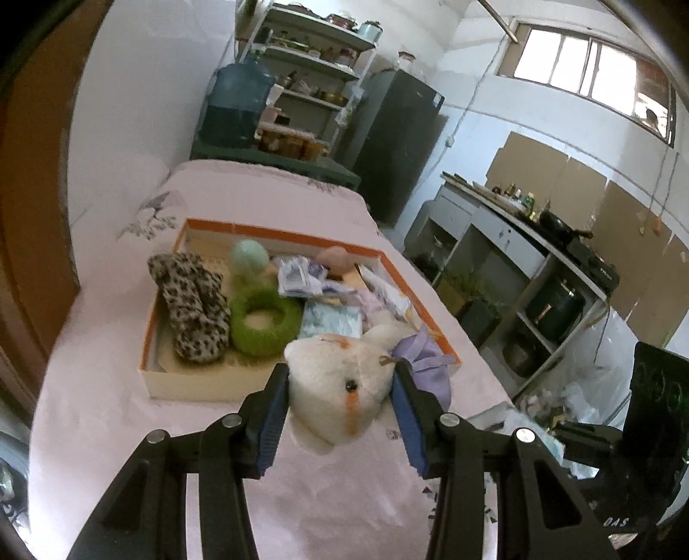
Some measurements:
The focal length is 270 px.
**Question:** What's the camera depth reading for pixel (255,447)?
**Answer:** ~66 mm.

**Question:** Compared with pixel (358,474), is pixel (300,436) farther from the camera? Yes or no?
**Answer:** No.

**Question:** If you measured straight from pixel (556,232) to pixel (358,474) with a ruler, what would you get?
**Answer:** ~1431 mm.

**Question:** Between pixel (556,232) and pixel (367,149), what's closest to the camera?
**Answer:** Pixel (556,232).

